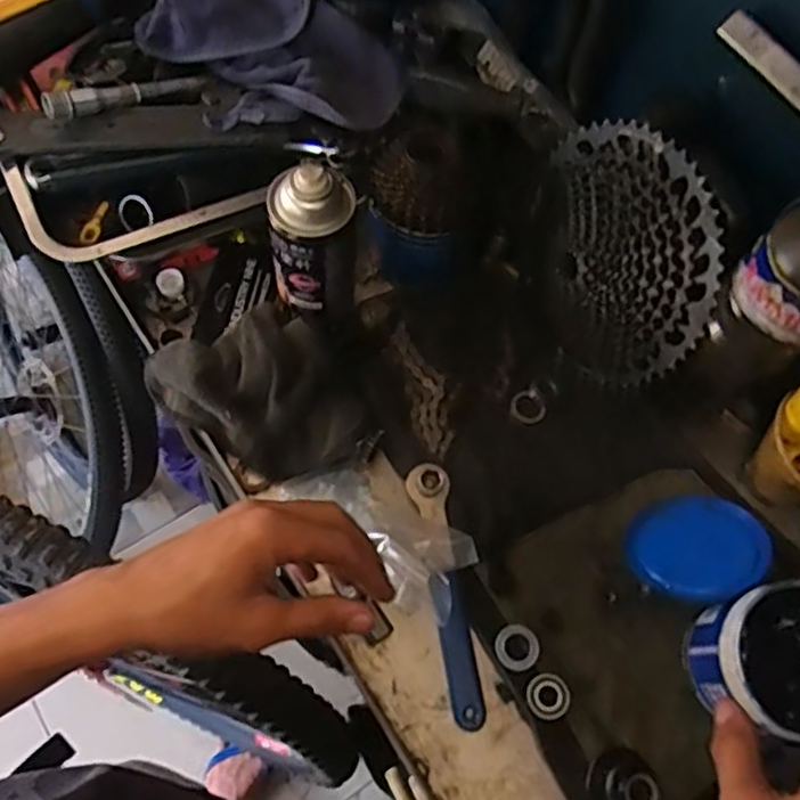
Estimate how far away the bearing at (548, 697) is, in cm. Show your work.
Opposite edges: (548, 673), (548, 722)
Actual size ≈ 3.6 cm
Size in the image = 722 - 673 = 49 px
Focal length ≈ 730 px
Depth = focal length * actual size / size in the image = 730 * 3.6 / 49 = 53.6 cm
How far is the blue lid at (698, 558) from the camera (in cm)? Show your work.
Opposite edges: (624, 550), (773, 550)
Actual size ≈ 11.5 cm
Size in the image = 773 - 624 = 149 px
Depth = focal length * actual size / size in the image = 730 * 11.5 / 149 = 56.3 cm
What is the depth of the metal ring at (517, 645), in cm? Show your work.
Opposite edges: (517, 623), (517, 673)
Actual size ≈ 3.7 cm
Size in the image = 673 - 623 = 50 px
Depth = focal length * actual size / size in the image = 730 * 3.7 / 50 = 54.0 cm
